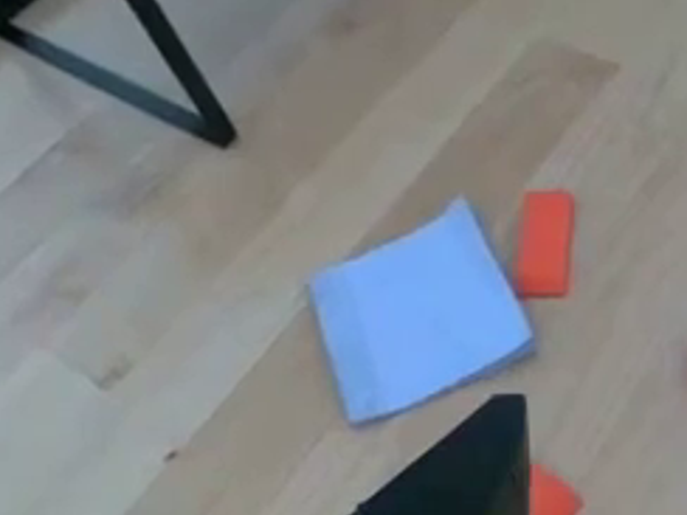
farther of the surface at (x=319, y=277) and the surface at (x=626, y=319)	surface at (x=319, y=277)
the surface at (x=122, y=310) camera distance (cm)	42.3
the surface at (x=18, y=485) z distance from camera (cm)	38.6
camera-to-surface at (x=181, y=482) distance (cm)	36.1
